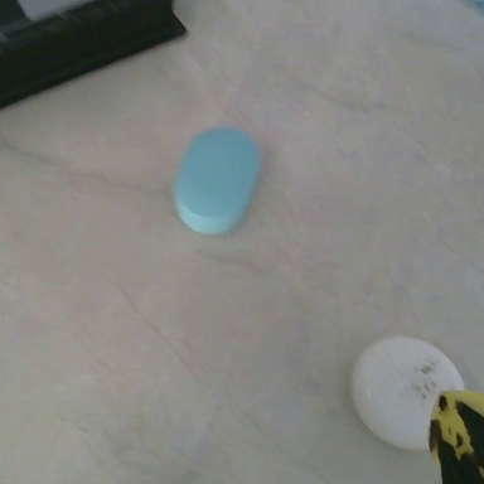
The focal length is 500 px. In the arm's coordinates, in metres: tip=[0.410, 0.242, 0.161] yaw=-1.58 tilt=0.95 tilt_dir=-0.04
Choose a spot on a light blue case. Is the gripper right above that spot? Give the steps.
Light blue case: at (219, 172)
Going straight down, the gripper lands at: (168, 466)
Offset right in the picture: about 0.026 m
Offset up in the picture: about 0.141 m
Picture right, in the arm's axes = (cos(yaw), sin(yaw)) = (cos(-1.58), sin(-1.58)) = (-0.009, -1.000)
Picture up, in the arm's axes = (-sin(yaw), cos(yaw)) = (1.000, -0.009)
Move = offset right * picture right + offset up * picture up = 0.026 * (-0.009, -1.000) + 0.141 * (1.000, -0.009) = (0.141, -0.027) m
Goal = tip + move = (0.410, 0.242) + (0.141, -0.027) = (0.551, 0.215) m
Length of the move = sqrt(0.141^2 + (-0.027)^2) = 0.144 m
Lined up (within 0.02 m)? 0.144 >= 0.02, so no
